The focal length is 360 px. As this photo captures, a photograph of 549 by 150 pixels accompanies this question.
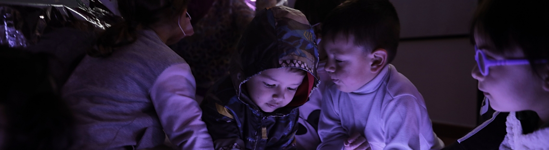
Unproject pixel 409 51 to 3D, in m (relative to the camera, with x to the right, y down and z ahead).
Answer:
(0.94, -0.16, 2.51)

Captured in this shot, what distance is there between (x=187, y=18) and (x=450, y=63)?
5.74 feet

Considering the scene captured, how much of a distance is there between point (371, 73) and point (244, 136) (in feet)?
1.52

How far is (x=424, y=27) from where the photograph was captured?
2.41 m

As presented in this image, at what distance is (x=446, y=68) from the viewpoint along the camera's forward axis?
230cm

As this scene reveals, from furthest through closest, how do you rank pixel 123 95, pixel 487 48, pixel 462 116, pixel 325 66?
pixel 462 116
pixel 325 66
pixel 123 95
pixel 487 48

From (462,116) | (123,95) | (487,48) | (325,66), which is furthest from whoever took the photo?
(462,116)

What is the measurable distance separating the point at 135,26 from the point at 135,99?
224 millimetres

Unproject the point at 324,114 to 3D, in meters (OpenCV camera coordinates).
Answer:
(0.18, 0.14, 1.32)

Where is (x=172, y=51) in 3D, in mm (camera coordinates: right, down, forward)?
(-309, -71, 1084)

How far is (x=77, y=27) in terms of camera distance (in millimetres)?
1250

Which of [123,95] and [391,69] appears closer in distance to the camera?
[123,95]

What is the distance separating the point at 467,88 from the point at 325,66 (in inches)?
58.9

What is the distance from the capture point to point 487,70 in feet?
2.46

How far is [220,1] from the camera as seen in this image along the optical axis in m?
1.51

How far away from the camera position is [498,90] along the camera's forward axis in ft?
2.50

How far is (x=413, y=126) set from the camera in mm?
1073

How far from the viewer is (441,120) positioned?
2410mm

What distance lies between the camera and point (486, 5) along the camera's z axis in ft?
2.39

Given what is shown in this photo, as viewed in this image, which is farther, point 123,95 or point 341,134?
point 341,134

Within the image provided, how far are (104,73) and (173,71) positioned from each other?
0.59 ft

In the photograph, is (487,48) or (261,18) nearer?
(487,48)

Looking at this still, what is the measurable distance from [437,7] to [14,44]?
2254 millimetres
